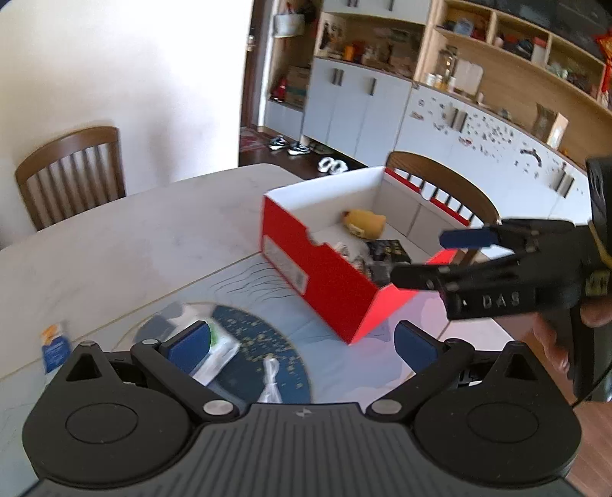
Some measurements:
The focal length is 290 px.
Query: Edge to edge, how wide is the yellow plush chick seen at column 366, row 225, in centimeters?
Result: 4.9cm
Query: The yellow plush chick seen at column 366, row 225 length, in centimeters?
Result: 7.7cm
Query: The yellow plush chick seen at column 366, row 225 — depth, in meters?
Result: 0.490m
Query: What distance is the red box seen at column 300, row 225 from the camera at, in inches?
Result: 13.5in
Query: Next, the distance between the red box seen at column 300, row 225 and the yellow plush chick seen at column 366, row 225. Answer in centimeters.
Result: 18.6cm
